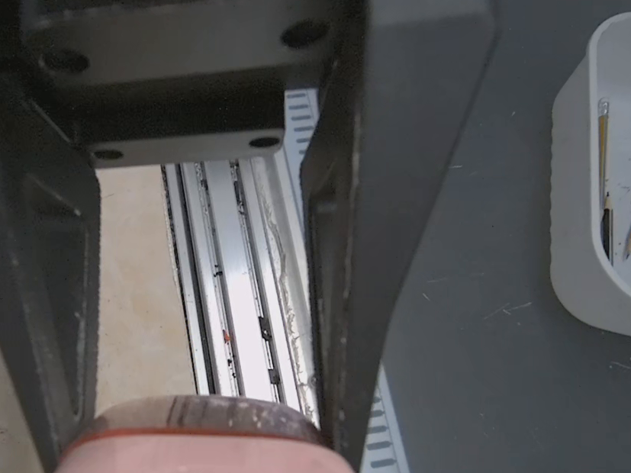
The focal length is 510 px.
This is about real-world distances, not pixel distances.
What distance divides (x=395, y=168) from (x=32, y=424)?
0.255ft

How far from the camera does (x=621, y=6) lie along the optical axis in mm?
650

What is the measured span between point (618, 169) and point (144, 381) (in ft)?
1.455

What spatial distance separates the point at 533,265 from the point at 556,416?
0.118m

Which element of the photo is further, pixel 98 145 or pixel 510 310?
pixel 510 310

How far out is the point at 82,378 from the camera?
0.099 meters

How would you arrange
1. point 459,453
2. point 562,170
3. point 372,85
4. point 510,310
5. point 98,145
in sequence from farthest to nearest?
point 562,170 > point 510,310 > point 459,453 > point 98,145 > point 372,85

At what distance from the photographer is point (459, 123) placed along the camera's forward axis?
3.62 inches

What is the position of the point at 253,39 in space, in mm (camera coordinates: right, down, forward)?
(-11, -30, 93)

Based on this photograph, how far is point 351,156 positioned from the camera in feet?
0.296

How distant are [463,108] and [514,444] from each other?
0.379 m

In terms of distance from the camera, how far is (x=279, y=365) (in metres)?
0.401

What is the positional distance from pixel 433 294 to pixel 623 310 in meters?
0.123

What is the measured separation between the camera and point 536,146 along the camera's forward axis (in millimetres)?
546

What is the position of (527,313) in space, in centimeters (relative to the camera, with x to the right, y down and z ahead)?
(16.2, 6.2, 46.4)

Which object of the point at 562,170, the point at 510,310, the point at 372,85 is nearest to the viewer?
the point at 372,85

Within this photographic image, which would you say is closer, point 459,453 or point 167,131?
point 167,131

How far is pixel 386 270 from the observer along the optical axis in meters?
0.095

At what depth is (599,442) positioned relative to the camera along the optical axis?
1.397 feet

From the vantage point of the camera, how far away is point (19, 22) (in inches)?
3.41

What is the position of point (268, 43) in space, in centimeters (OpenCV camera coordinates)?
(-0.9, -3.0, 9.6)

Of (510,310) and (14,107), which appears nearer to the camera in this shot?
(14,107)
